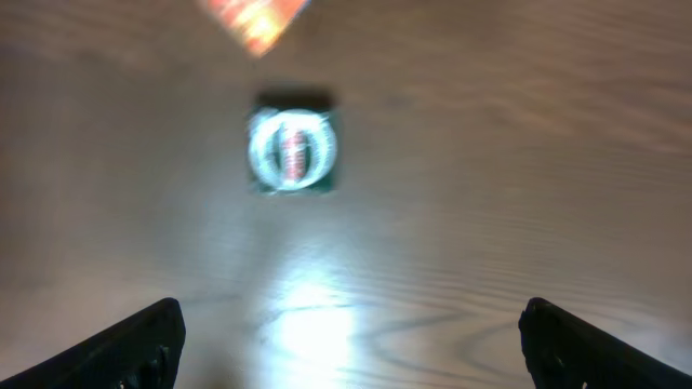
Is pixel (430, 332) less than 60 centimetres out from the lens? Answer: yep
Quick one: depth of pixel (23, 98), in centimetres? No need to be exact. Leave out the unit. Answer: 25
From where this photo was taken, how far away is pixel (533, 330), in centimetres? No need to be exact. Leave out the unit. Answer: 9
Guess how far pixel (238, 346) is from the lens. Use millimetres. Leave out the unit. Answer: 324
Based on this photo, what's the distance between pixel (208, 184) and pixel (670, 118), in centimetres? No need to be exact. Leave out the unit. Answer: 41
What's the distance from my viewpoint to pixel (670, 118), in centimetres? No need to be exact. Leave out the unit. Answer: 31
